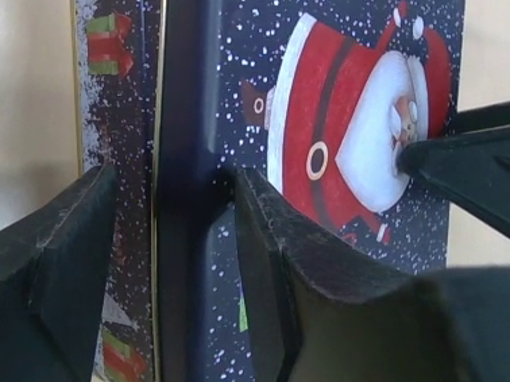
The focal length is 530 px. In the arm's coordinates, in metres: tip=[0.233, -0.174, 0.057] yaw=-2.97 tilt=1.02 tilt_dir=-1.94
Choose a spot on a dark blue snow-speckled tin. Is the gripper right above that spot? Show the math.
Dark blue snow-speckled tin: at (281, 45)
Where the gripper would land: (173, 178)
Gap right in the image: about 0.028 m
Gap up in the image: about 0.038 m
Image right, in the arm's axes = (cos(yaw), sin(yaw)) = (cos(-2.97), sin(-2.97)) = (-0.985, -0.171)
Image up, in the arm's axes = (-sin(yaw), cos(yaw)) = (0.171, -0.985)
Move = gap right * image right + gap up * image up = 0.028 * (-0.985, -0.171) + 0.038 * (0.171, -0.985) = (-0.021, -0.042) m
New position = tip + move = (0.233, -0.174) + (-0.021, -0.042) = (0.212, -0.216) m
Length of the move = sqrt((-0.021)^2 + (-0.042)^2) = 0.047 m
Lined up (within 0.02 m)? 0.047 >= 0.02, so no
